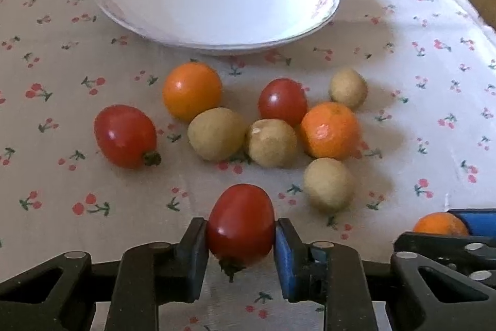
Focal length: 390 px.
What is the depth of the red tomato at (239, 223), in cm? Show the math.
True size ≈ 3.1 cm
Edges: (223, 192), (258, 261)
Size in pixels = √((258 - 223)² + (261 - 192)²) = 77 px
Depth = focal length · true size / size in pixels = 390 · 3.1 / 77 = 15.7 cm
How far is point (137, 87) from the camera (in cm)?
23.5
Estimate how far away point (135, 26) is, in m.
0.22
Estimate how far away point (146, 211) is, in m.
0.19
